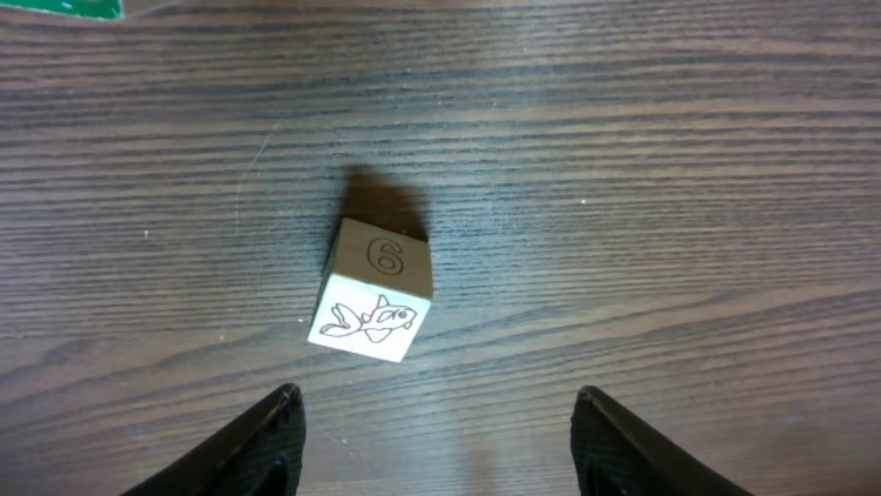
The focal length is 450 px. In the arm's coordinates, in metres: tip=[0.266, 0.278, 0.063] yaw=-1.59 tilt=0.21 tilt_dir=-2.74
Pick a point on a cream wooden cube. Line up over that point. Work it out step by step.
Cream wooden cube: pixel (375, 298)
Where the gripper would land: (422, 261)
Gap right in the picture ~ -0.015 m
Gap up in the picture ~ -0.004 m
Picture right, in the arm's axes = (cos(yaw), sin(yaw)) = (cos(-1.59), sin(-1.59)) = (-0.019, -1.000)
Picture up, in the arm's axes = (-sin(yaw), cos(yaw)) = (1.000, -0.019)
Move = gap right * picture right + gap up * picture up = -0.015 * (-0.019, -1.000) + (-0.004) * (1.000, -0.019) = (-0.004, 0.015) m
New position = tip + move = (0.266, 0.278) + (-0.004, 0.015) = (0.262, 0.293) m
Length of the move = sqrt((-0.004)**2 + 0.015**2) = 0.016 m
Already lined up (within 0.02 m)? 0.016 < 0.02, so yes
